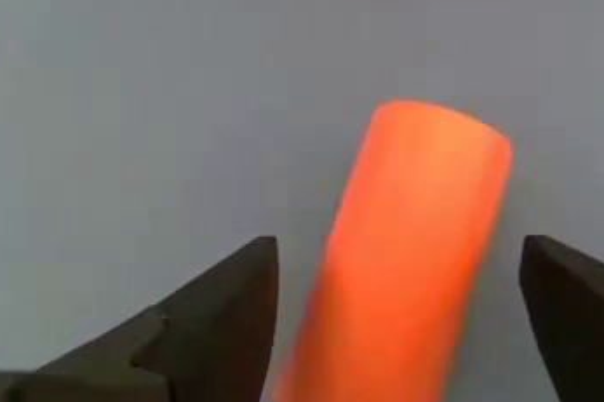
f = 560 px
the orange-red cylindrical block located at (401,272) from gripper fingertips (cm) = 1.2
